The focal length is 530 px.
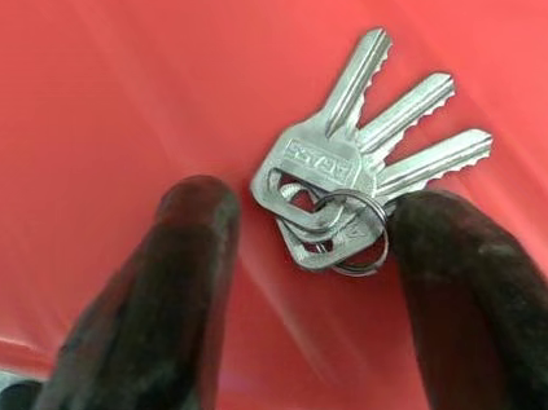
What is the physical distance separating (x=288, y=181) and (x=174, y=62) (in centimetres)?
3.9

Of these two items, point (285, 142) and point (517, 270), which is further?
point (285, 142)

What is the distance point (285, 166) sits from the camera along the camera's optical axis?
0.108 m

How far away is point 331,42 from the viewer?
0.116m

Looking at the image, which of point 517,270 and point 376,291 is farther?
point 376,291

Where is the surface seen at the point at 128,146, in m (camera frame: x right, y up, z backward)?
(-0.032, 0.013, -0.115)

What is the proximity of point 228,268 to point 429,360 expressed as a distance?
34 millimetres

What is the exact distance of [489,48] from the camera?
113 mm

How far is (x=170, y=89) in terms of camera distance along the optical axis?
11.7cm

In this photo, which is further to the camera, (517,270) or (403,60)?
(403,60)

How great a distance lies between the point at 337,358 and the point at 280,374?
0.038 ft

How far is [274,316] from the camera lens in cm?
10.5

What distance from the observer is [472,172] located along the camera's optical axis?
109 mm

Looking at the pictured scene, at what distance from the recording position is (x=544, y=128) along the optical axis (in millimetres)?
109

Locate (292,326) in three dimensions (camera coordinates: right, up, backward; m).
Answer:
(0.004, -0.024, -0.104)

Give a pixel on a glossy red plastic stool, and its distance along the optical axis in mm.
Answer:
(65, 64), 120 mm

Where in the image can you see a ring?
(386, 237)

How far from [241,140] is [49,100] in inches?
1.78

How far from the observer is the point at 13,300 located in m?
0.108
